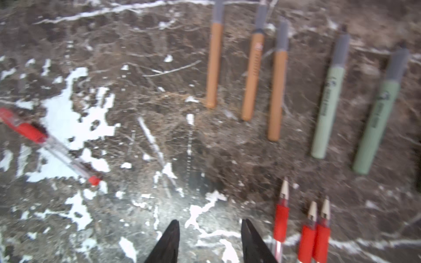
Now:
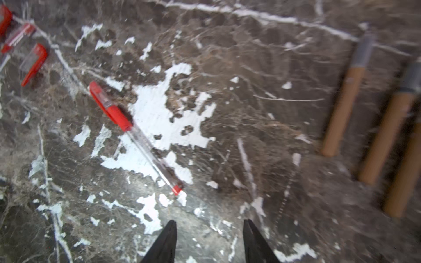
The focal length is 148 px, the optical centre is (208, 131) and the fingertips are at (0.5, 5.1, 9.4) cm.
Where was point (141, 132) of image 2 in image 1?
[56, 140]
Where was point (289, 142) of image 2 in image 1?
[181, 106]
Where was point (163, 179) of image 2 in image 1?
[83, 176]
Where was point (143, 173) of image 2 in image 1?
[65, 175]
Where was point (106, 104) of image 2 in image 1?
[16, 124]
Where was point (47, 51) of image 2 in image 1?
out of view
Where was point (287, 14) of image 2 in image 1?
out of view
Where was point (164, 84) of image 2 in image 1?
[67, 91]
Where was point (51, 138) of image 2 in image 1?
out of view
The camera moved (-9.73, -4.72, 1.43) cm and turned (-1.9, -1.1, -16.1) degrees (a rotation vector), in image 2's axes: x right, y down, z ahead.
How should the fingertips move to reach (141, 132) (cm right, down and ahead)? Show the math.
In image 1: (56, 140)
Lens distortion: small
With the camera's turn undone = (56, 140) rotated by (1.9, 1.1, 16.1) degrees = (65, 94)
Disparity in x = 65 - 141 = -76 px
Pixels from centre = 65 - 208 = -143 px
Depth = (focal length * move right - pixels from centre * move ahead) / disparity = (148 * (-9.73) - (-143) * 1.43) / (-76) = (-1440.04 - (-204.49)) / (-76) = -1235.55 / (-76) = 16.3 cm
Right of the camera = (x - centre x) * depth / focal length = (141 - 208) * 16.3 / 148 = -7.4 cm
Down from the camera = (y - centre y) * depth / focal length = (132 - 131) * 16.3 / 148 = 0.1 cm
From the fingertips = (right, down, depth) - fingertips = (-7.4, 0.1, 16.3) - (0.5, 5.1, 9.4) = (-7.9, -5.0, 6.9) cm
Between the fingers? no
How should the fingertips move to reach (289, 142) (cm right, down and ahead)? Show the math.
In image 1: (181, 106)
Lens distortion: small
With the camera's turn undone = (181, 106) rotated by (1.9, 1.1, 16.1) degrees = (192, 95)
Disparity in x = 192 - 289 = -97 px
Pixels from centre = 192 - 208 = -16 px
Depth = (focal length * move right - pixels from centre * move ahead) / disparity = (148 * (-9.73) - (-16) * 1.43) / (-97) = (-1440.04 - (-22.88)) / (-97) = -1417.16 / (-97) = 14.6 cm
Right of the camera = (x - centre x) * depth / focal length = (289 - 208) * 14.6 / 148 = 8.0 cm
Down from the camera = (y - centre y) * depth / focal length = (142 - 131) * 14.6 / 148 = 1.1 cm
From the fingertips = (right, down, depth) - fingertips = (8.0, 1.1, 14.6) - (0.5, 5.1, 9.4) = (7.5, -4.0, 5.2) cm
Between the fingers? no
